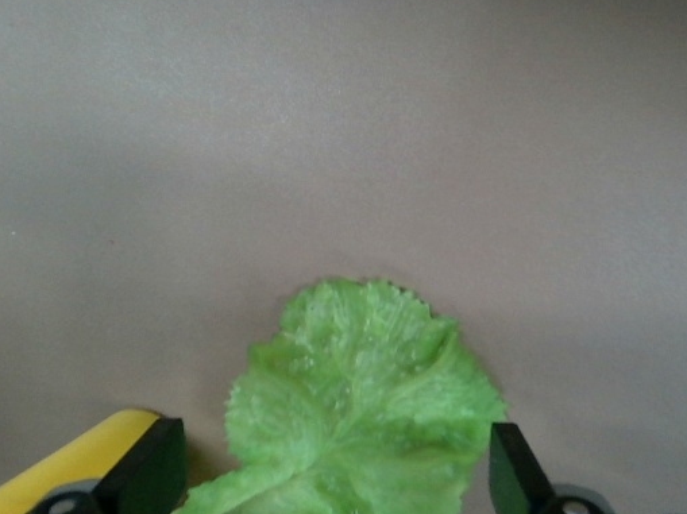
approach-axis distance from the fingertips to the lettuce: 67mm
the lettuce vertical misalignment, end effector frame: down by 36mm
